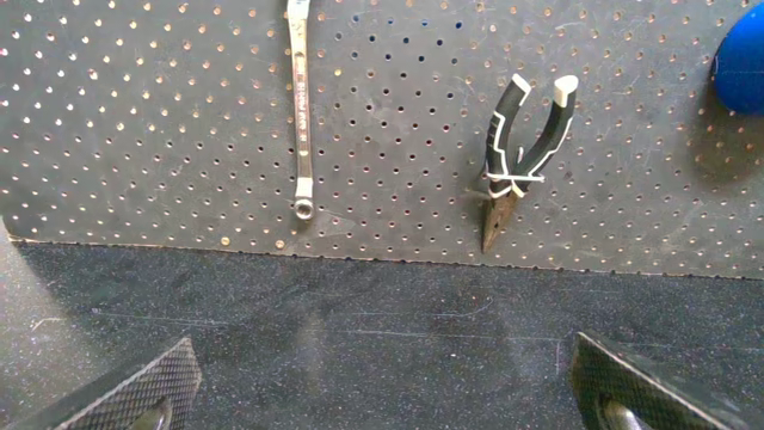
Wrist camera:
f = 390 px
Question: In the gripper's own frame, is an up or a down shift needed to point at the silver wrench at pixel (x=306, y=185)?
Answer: down

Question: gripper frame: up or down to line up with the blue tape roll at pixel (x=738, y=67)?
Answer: up

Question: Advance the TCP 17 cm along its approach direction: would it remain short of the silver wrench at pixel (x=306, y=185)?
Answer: yes

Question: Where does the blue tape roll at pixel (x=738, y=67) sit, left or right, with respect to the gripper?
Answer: right

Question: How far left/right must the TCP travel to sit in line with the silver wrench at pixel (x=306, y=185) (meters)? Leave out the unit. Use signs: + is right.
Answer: -0.066

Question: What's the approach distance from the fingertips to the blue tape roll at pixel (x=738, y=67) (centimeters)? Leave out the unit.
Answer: 23.8

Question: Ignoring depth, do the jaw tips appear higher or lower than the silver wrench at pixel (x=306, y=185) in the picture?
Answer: lower

